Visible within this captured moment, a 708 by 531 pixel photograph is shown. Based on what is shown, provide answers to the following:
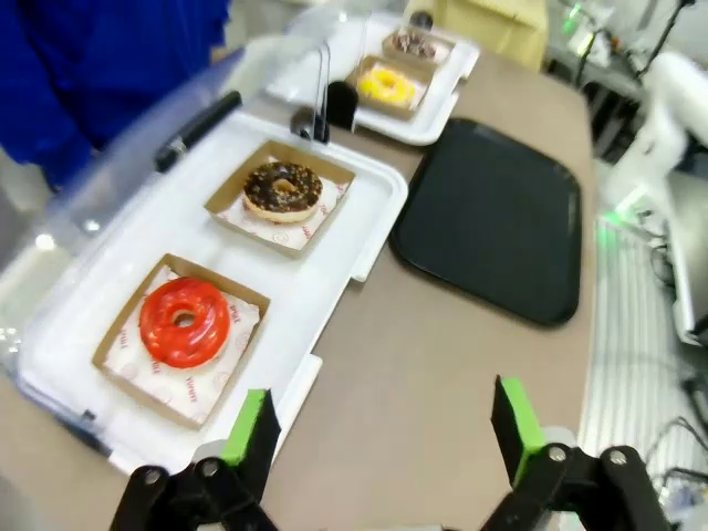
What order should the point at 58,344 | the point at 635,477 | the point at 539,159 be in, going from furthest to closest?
the point at 539,159, the point at 58,344, the point at 635,477

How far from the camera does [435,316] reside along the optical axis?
0.433m

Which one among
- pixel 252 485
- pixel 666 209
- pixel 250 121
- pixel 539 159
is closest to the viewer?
pixel 252 485

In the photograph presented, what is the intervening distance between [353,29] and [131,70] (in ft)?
1.559

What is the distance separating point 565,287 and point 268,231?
389 millimetres

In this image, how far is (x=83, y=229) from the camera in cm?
22.8

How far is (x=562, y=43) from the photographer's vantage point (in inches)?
48.40

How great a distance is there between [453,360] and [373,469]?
14.3cm

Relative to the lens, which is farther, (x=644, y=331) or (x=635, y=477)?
(x=644, y=331)

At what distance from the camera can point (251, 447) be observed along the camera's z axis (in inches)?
4.17

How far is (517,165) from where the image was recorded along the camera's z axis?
599 mm

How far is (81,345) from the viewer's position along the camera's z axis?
1.146ft

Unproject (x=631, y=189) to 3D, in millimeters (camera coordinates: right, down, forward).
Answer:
(630, -186, 747)

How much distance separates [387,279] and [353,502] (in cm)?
24.1

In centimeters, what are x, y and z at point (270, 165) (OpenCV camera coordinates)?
(-10.1, -12.9, 47.0)

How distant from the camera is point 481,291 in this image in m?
0.450

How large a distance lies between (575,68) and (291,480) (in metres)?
1.582

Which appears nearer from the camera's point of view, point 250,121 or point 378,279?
point 378,279

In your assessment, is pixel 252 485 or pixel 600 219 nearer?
pixel 252 485

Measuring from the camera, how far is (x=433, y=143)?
1.928 ft

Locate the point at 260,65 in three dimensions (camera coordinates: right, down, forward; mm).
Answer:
(-88, -195, 339)

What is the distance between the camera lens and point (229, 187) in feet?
1.483

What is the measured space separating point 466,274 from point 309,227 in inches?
7.68
